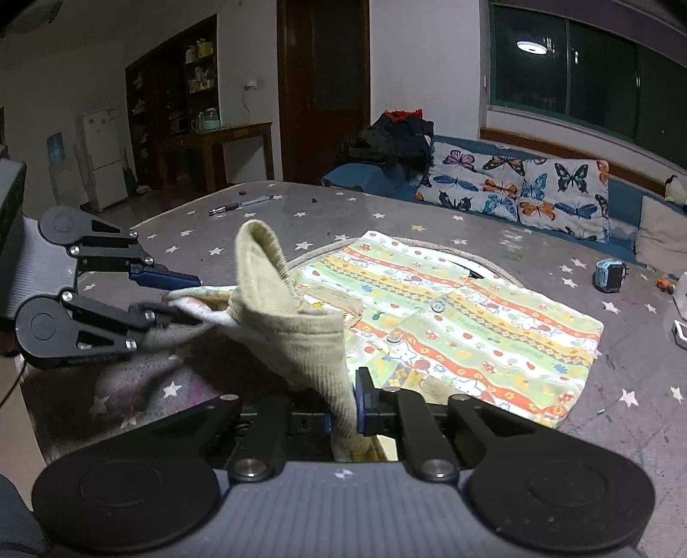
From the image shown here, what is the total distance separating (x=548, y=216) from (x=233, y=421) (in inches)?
73.63

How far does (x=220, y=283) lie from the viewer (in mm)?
357

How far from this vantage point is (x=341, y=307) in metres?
0.316

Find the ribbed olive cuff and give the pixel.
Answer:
[296,326]

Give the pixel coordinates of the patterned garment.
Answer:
(464, 318)

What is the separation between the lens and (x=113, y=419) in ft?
0.621

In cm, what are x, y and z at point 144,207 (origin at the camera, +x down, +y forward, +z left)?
(-104.2, 309.2, 234.1)

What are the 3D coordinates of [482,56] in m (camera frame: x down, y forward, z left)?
(-1.594, 1.514, -0.918)

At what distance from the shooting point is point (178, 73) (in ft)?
9.009

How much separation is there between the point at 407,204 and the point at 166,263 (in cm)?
45.1

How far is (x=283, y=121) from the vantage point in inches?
95.20

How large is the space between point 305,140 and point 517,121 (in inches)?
69.24

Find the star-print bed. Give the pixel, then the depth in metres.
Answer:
[387,206], 0.594 metres

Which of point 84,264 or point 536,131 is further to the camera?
point 536,131

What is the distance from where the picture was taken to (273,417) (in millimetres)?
78

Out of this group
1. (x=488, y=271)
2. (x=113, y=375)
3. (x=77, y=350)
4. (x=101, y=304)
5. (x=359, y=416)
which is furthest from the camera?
(x=488, y=271)

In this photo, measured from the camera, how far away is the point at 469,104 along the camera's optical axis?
1.690m

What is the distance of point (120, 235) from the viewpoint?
0.197 m

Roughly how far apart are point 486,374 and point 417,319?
3.49 inches
